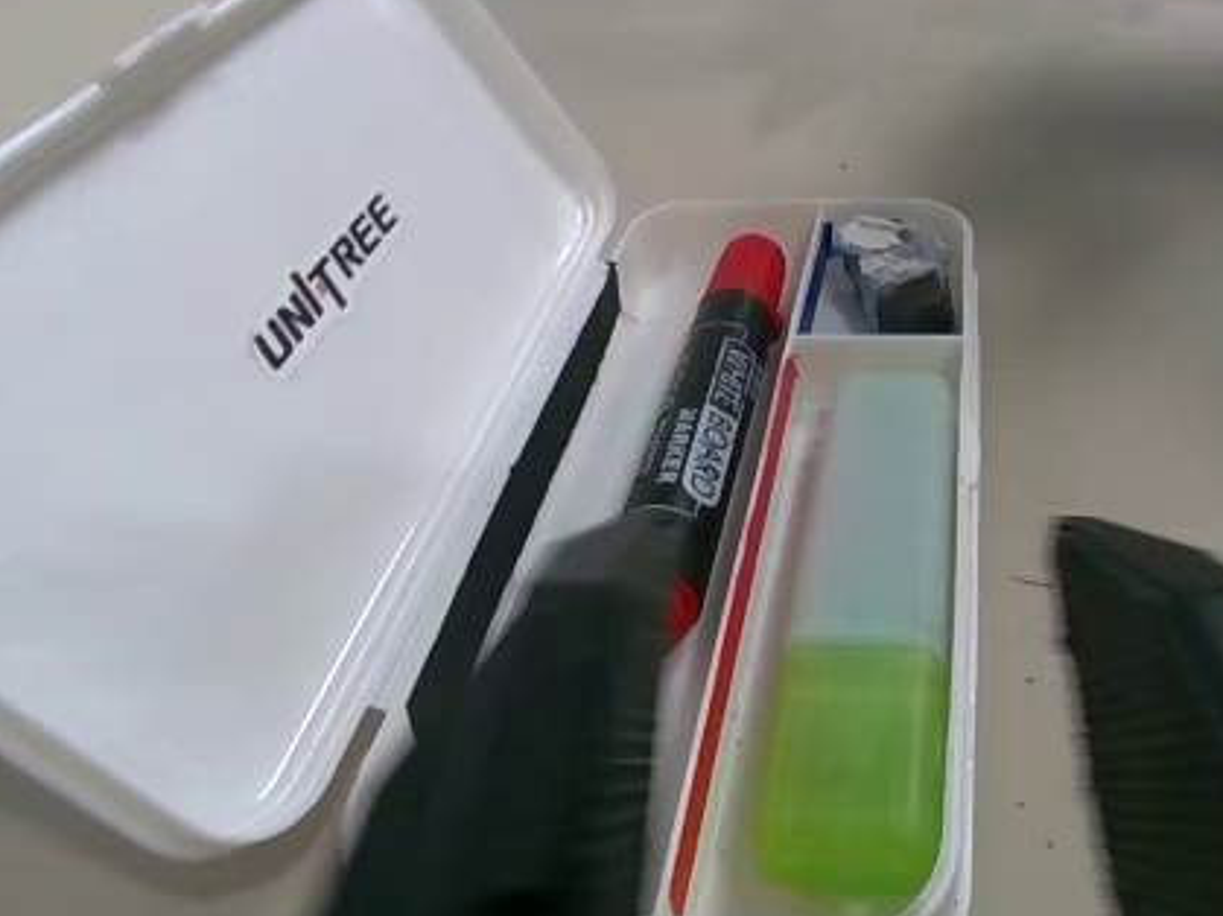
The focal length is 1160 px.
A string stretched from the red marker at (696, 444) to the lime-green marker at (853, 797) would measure eight centimetres.
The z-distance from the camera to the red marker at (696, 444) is twenty-two centimetres.
